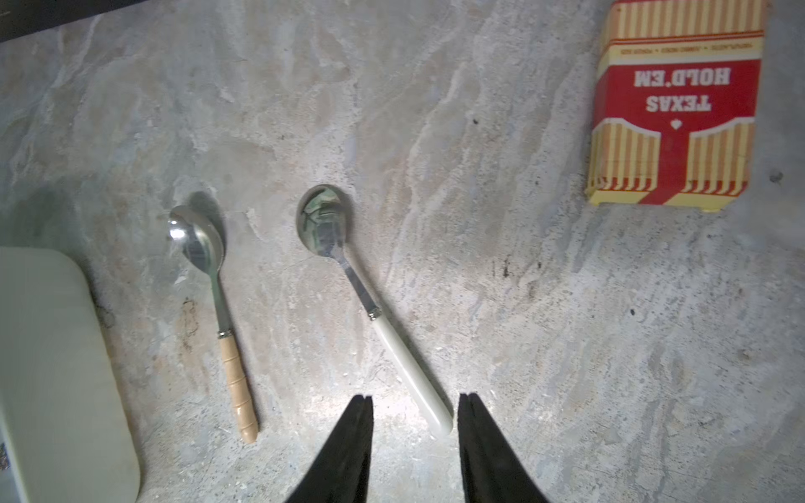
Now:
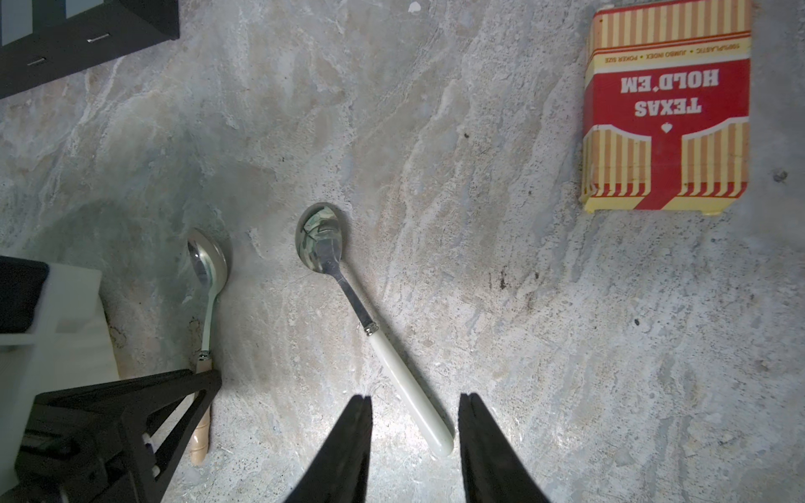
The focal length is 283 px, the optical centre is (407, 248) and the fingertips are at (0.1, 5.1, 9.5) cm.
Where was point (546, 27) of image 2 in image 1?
[561, 12]
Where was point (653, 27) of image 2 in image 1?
[670, 20]
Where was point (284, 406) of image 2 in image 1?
[284, 388]
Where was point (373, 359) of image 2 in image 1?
[375, 343]
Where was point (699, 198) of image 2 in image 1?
[701, 195]
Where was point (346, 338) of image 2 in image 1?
[348, 322]
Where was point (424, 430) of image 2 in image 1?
[425, 411]
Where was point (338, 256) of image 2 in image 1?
[340, 240]
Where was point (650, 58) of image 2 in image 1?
[665, 52]
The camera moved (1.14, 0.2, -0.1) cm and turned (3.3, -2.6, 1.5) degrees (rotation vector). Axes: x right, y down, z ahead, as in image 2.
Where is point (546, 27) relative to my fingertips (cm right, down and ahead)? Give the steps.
Same point in image 1: (561, 12)
Lens distortion: small
Corrected for the turn = (561, 12) rotated by (-3.3, 2.6, -1.5) degrees = (565, 29)
Parallax in x = 565 - 546 = 19 px
Pixels from centre = 565 - 407 = 158 px
Depth = (focal length * move right - pixels from centre * move ahead) / parallax = (283 * 1.14 - 158 * (-0.1)) / 19 = (322.62 - (-15.8)) / 19 = 338.42 / 19 = 17.8 cm
Right of the camera ≈ 8.7 cm
Down from the camera ≈ -13.0 cm
From the fingertips = (right, down, depth) - fingertips = (8.7, -13.0, 17.8) - (0.1, 5.1, 9.5) = (8.6, -18.1, 8.3) cm
Between the fingers? no
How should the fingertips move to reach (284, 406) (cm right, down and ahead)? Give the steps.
Same point in image 1: (284, 388)
Lens distortion: small
Corrected for the turn = (284, 388) rotated by (-3.3, 2.6, -1.5) degrees = (299, 409)
Parallax in x = 299 - 284 = 15 px
Pixels from centre = 299 - 407 = -108 px
Depth = (focal length * move right - pixels from centre * move ahead) / parallax = (283 * 1.14 - (-108) * (-0.1)) / 15 = (322.62 - 10.8) / 15 = 311.82 / 15 = 20.8 cm
Right of the camera ≈ -9.1 cm
Down from the camera ≈ 10.9 cm
From the fingertips = (right, down, depth) - fingertips = (-9.1, 10.9, 20.8) - (0.1, 5.1, 9.5) = (-9.2, 5.8, 11.3) cm
Between the fingers? no
